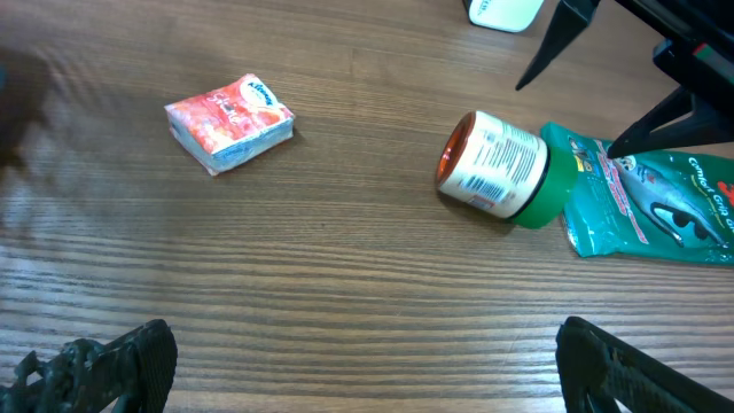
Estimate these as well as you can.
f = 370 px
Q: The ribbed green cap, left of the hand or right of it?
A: Right
